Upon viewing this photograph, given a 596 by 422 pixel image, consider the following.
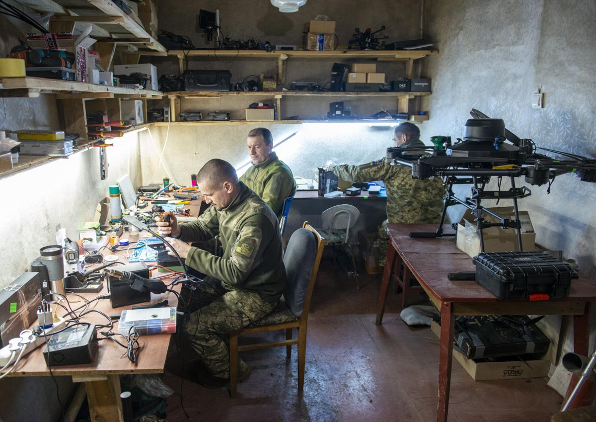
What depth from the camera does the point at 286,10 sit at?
3557 mm

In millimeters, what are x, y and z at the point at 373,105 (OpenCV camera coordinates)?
(891, -1239, 5082)

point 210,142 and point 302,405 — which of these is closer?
point 302,405

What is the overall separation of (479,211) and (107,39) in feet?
9.35

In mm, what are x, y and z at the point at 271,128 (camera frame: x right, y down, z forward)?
(-299, -947, 4961)

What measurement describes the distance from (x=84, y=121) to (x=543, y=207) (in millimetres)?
3002

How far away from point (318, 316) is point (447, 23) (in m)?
3.15

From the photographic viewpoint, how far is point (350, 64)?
15.7ft

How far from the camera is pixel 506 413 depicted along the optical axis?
2.48 m

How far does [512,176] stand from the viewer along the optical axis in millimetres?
2385

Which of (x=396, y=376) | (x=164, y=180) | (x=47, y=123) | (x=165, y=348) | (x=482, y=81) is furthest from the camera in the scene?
(x=164, y=180)

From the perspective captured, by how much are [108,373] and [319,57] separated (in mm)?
4088

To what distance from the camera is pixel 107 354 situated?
5.37 ft

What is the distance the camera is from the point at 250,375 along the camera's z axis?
278 centimetres

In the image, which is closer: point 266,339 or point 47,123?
point 47,123

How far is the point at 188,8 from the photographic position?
4.55 metres

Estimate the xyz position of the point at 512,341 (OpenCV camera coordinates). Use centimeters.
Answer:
(137, 83, 277)

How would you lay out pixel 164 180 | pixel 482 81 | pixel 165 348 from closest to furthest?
pixel 165 348
pixel 482 81
pixel 164 180

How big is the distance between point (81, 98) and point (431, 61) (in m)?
3.63

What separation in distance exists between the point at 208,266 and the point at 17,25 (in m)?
1.47

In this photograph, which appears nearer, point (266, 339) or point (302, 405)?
point (302, 405)

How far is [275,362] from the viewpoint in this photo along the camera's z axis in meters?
2.94

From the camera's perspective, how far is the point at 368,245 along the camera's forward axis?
14.6 ft
